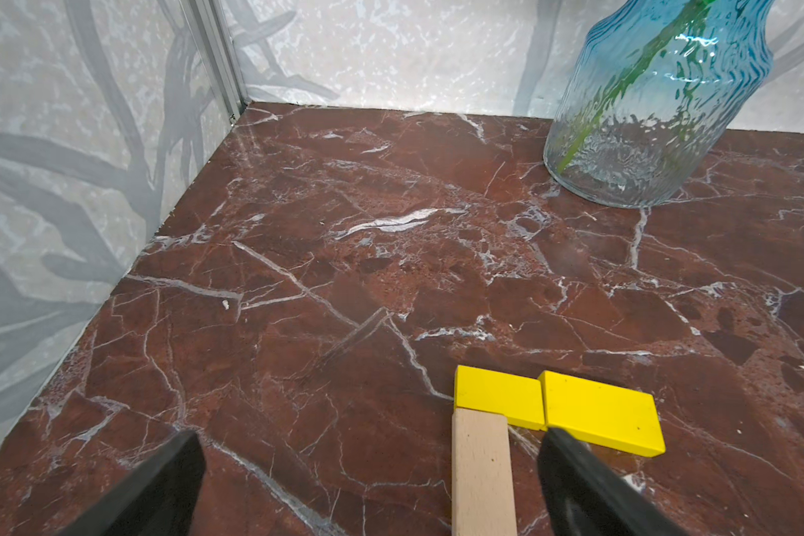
**Question:** Left/right offset of the tan block at (482, 477) with respect to the end effector, in m?
**Answer:** right by 0.058

**Question:** In the image, to point at the tan block at (482, 477), up or down for the end effector?
**Answer:** down

**Question:** Where along the depth axis is the tan block at (482, 477), counting from the camera, in m? Number only.
**Answer:** 0.177

